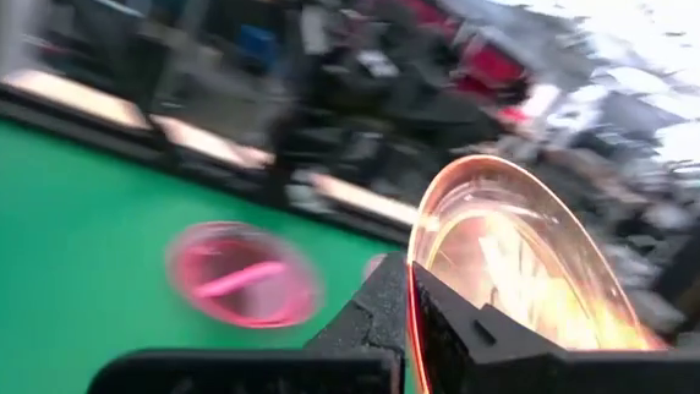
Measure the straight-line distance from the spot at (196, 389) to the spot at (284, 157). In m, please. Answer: 0.528 metres
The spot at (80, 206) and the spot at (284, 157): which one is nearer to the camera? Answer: The spot at (80, 206)
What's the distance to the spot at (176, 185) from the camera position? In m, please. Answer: 0.504 metres
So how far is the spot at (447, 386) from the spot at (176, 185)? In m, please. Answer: 0.496 metres
